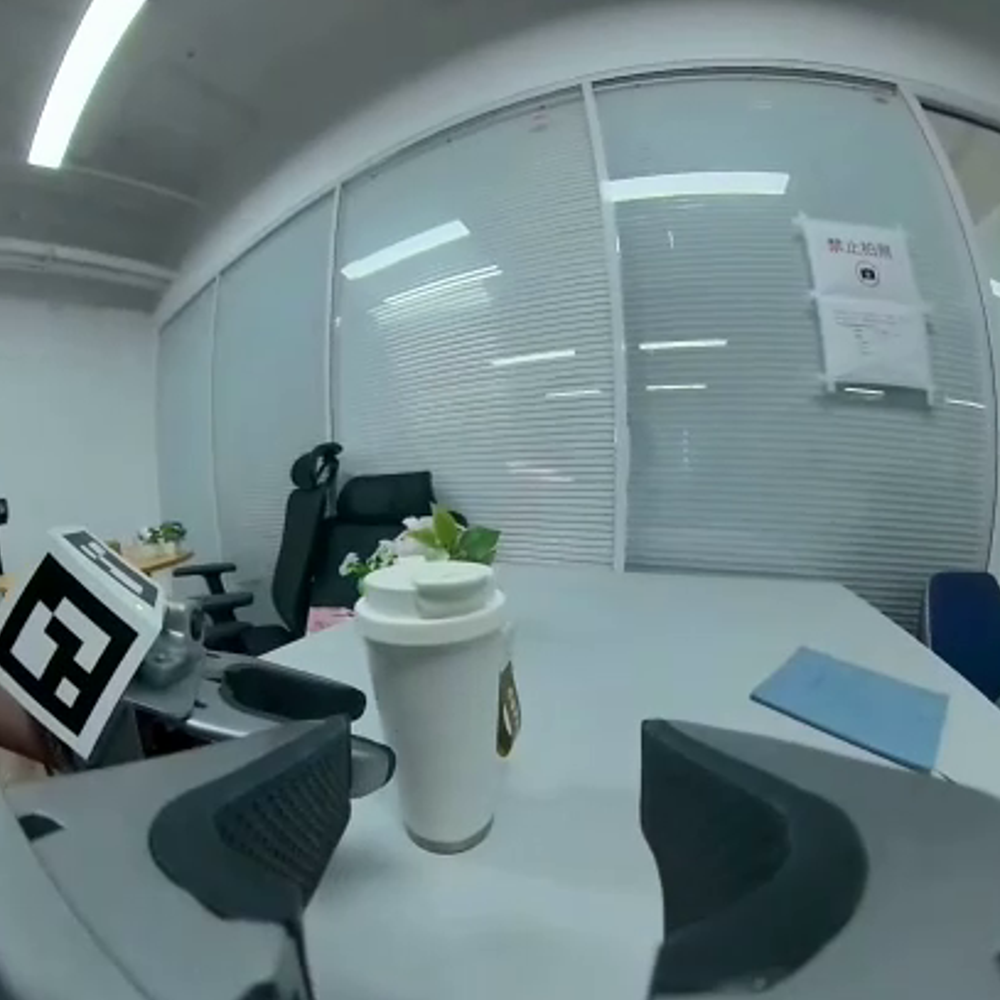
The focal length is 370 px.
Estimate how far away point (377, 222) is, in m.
1.191
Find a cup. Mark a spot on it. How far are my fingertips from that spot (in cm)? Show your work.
Where the fingertips would meet: at (460, 716), depth ≈ 10.7 cm
Cup: at (431, 622), depth ≈ 17.8 cm
Ahead = object depth - fingertip depth = 17.8 - 10.7 = 7.1 cm
Right of the fingertips ≈ -1.9 cm
Down from the fingertips ≈ -1.3 cm
Total distance = √(ahead² + right² + down²) = √(7.1² + (-1.9)² + (-1.3)²) = 7.5 cm
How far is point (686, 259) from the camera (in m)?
0.792
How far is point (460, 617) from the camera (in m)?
0.184
